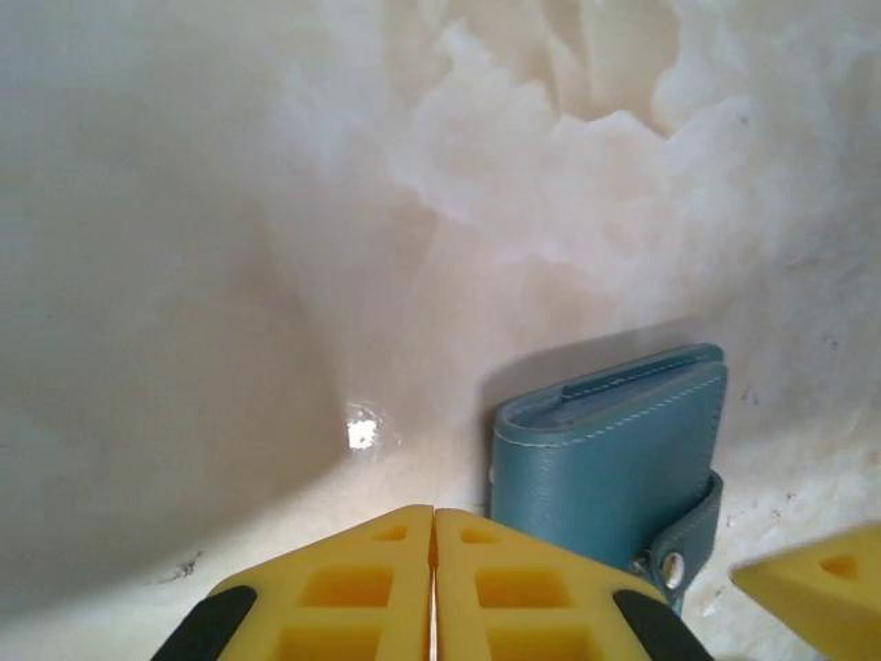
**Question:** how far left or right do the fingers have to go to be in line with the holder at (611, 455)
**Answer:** 3.9 cm to the right

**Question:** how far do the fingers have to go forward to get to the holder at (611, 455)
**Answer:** About 2.6 cm

